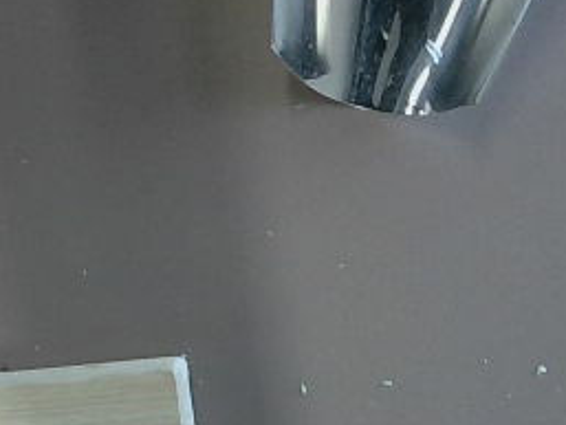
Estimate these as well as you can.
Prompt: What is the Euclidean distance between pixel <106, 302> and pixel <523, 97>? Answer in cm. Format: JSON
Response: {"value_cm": 16}

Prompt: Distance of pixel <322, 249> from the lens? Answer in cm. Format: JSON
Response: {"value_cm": 35}

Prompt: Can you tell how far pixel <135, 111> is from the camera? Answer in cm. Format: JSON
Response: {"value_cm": 35}

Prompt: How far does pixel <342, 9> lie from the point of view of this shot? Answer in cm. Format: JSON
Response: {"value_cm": 32}

